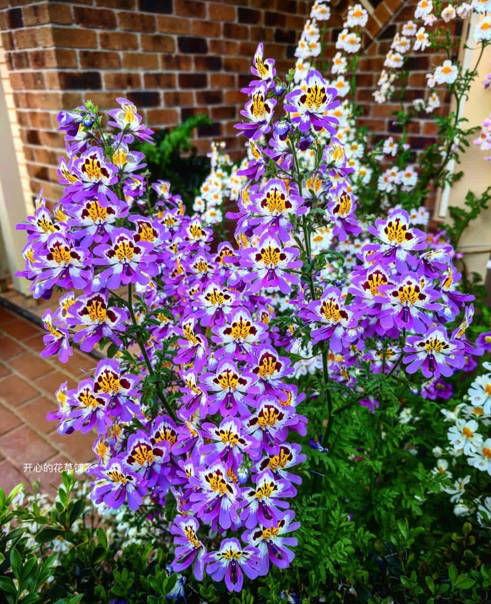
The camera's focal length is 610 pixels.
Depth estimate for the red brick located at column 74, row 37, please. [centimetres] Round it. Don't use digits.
Two hundred twenty-three centimetres.
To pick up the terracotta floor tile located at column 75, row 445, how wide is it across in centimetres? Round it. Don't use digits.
Ten centimetres.
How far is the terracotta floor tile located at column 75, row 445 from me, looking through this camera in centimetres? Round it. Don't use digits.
Two hundred nine centimetres.
